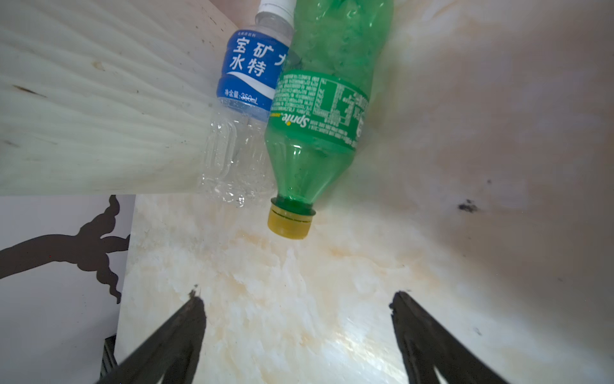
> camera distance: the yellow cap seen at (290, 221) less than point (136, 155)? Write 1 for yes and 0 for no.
1
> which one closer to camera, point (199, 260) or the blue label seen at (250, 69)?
the blue label seen at (250, 69)
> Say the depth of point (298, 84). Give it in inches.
4.7 inches
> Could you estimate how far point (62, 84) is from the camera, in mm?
127 millimetres
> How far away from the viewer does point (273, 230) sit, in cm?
14.7 centimetres
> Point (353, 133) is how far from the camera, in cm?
12.6 centimetres
